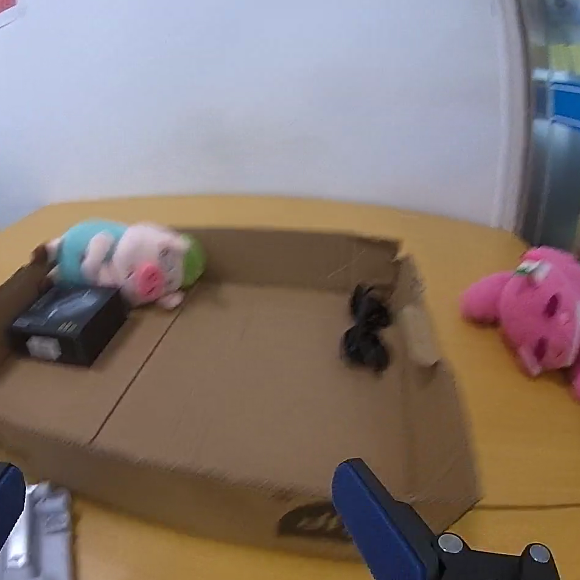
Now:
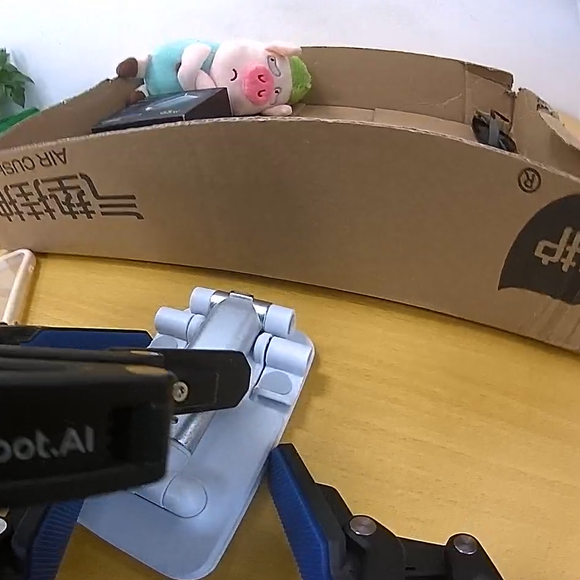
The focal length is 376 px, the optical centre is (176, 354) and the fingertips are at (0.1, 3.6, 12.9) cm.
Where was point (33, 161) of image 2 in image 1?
out of view
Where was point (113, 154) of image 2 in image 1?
[9, 422]
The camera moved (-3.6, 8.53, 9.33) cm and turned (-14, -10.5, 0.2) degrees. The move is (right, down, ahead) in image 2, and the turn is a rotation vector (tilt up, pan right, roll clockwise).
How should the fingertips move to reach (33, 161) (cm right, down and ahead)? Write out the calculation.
In image 1: out of view, so can't triangulate
Depth by eye ≈ 17.9 cm
Right of the camera ≈ -8.0 cm
Down from the camera ≈ -10.8 cm
From the fingertips = (right, down, depth) - fingertips = (-8.0, -10.8, 17.9) - (0.1, 3.6, 12.9) = (-8.1, -14.4, 5.0) cm
Between the fingers? no
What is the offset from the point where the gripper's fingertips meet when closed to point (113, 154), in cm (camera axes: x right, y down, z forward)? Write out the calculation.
In image 1: (9, 422)
Lens distortion: too large to triangulate
Depth by eye ≈ 15.5 cm
Right of the camera ≈ -2.9 cm
Down from the camera ≈ -9.3 cm
From the fingertips = (right, down, depth) - fingertips = (-2.9, -9.3, 15.5) - (0.1, 3.6, 12.9) = (-3.0, -12.9, 2.6) cm
Between the fingers? no
